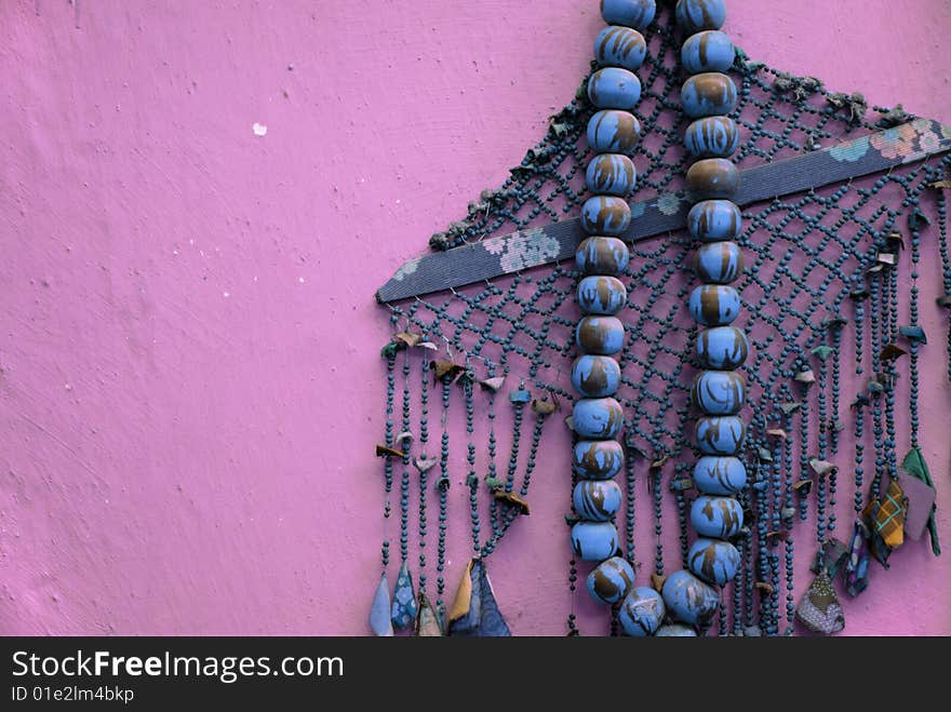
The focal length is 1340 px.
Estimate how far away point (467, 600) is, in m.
0.791
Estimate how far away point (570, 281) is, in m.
0.812
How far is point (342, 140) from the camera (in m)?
0.826
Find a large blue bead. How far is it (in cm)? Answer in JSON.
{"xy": [690, 599], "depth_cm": 77.2}
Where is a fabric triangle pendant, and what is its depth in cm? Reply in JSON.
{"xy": [477, 606], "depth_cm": 79.5}
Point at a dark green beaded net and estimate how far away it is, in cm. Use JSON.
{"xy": [782, 308], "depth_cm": 80.7}
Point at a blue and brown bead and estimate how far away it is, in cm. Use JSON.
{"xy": [717, 516], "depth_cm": 77.3}
